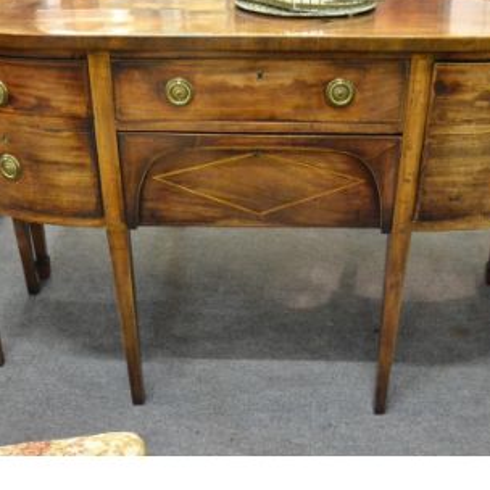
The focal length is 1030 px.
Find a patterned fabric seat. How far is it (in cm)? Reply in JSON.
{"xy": [66, 447], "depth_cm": 194.7}
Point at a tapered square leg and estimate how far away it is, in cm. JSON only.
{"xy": [390, 313], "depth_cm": 265.0}
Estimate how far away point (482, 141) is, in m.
2.41
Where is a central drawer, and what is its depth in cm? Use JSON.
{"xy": [258, 94], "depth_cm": 235.2}
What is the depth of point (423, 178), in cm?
244.3
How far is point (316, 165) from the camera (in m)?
2.45
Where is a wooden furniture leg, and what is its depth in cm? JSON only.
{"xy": [403, 224], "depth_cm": 250.0}
